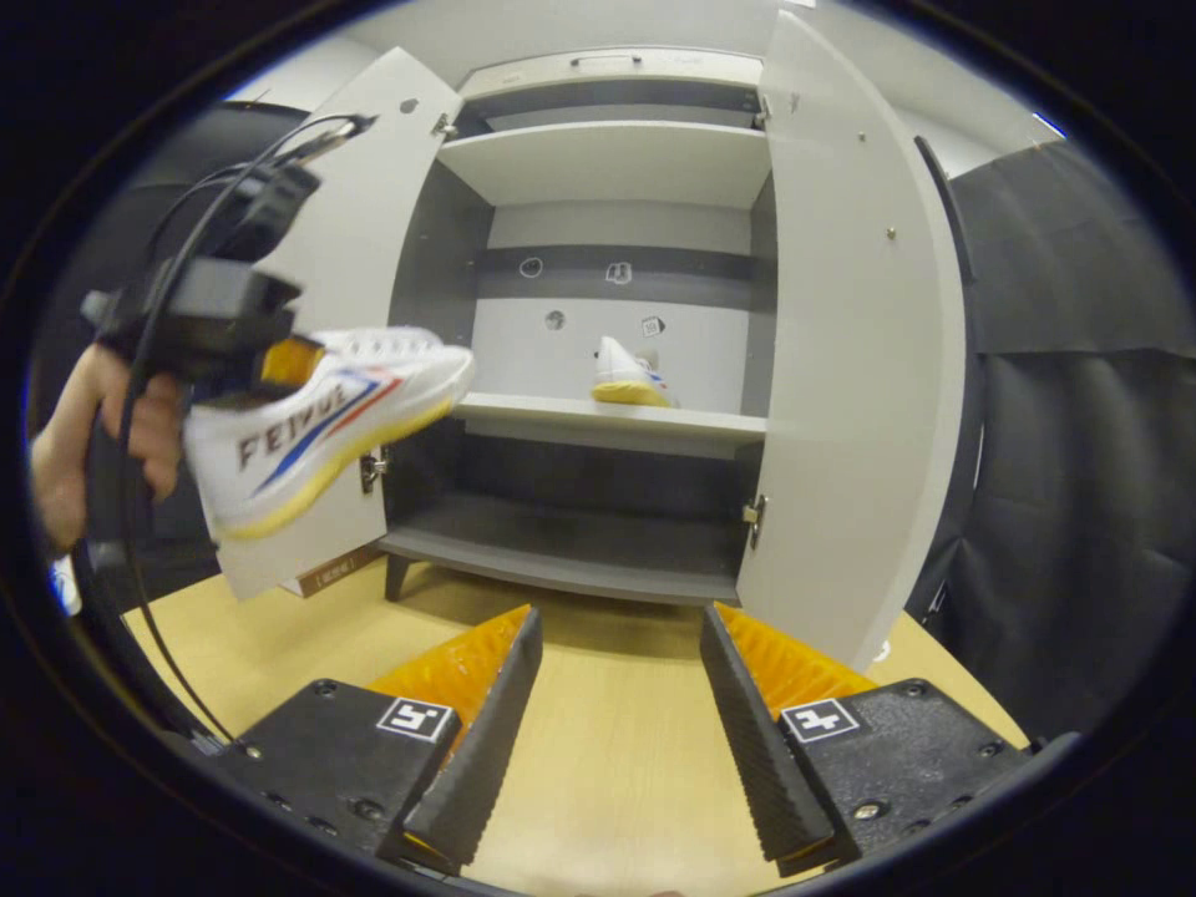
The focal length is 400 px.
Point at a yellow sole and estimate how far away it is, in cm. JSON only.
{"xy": [628, 394], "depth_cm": 38.9}
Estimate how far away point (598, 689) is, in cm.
37.5
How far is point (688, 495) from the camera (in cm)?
66.1
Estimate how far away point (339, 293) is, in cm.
32.3
